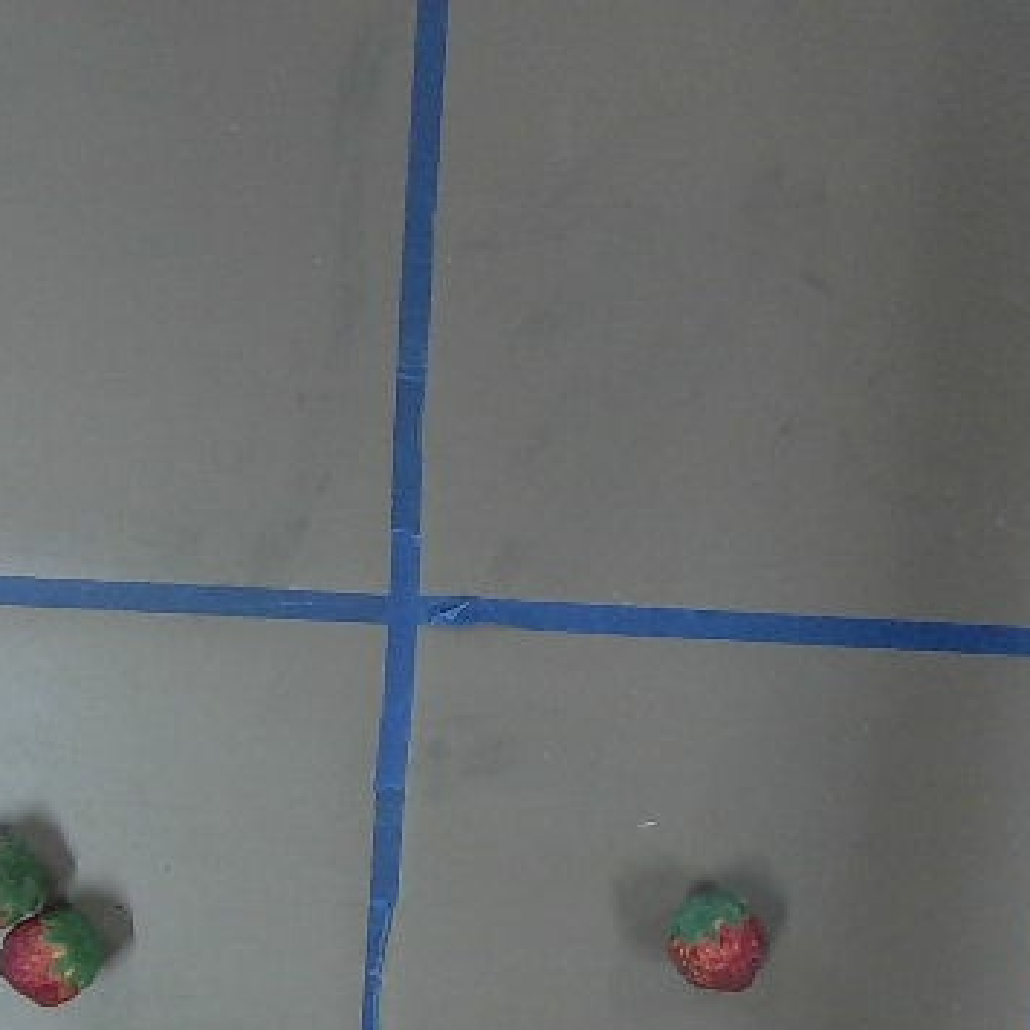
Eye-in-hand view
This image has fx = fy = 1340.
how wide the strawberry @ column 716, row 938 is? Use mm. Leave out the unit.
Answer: 32
